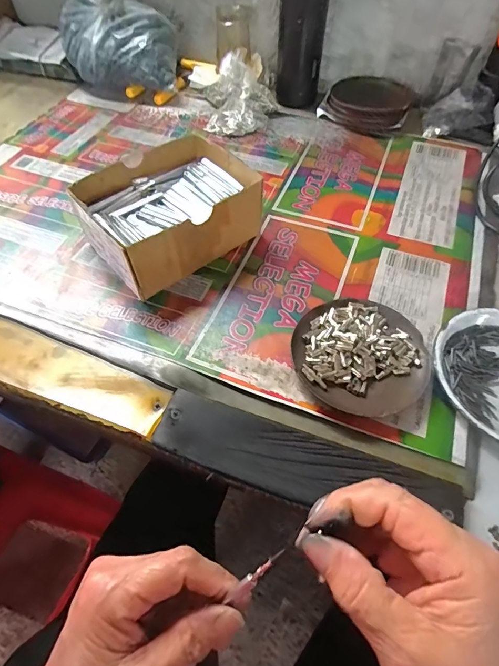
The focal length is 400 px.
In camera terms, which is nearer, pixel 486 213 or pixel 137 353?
pixel 137 353

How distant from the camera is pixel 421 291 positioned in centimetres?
40.1

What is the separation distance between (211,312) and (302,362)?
10.8cm

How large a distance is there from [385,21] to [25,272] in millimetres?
592

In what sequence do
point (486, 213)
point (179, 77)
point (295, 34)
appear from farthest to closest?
point (179, 77), point (295, 34), point (486, 213)

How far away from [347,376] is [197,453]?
0.446 feet

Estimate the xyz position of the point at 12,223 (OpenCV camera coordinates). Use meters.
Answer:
(-0.272, -0.125, 0.455)

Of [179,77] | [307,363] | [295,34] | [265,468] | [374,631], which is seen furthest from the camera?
[179,77]

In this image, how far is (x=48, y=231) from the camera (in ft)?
1.47

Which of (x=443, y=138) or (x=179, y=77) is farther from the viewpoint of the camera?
(x=179, y=77)

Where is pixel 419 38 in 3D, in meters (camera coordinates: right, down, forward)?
(0.242, -0.419, 0.564)

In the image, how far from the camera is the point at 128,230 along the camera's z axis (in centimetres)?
40.1

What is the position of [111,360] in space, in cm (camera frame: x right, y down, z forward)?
(-12.3, 2.5, 35.2)

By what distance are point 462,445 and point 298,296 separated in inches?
7.56

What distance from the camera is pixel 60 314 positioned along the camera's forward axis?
37.8 centimetres

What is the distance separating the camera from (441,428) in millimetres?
318

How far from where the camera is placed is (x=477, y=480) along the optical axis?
0.30m

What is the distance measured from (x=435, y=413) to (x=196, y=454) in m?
0.20

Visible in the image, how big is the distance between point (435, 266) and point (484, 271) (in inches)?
1.97

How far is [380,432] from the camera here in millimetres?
317

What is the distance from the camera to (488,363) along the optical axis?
0.35m

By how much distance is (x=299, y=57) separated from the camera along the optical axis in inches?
22.21

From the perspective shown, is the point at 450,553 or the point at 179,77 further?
the point at 179,77
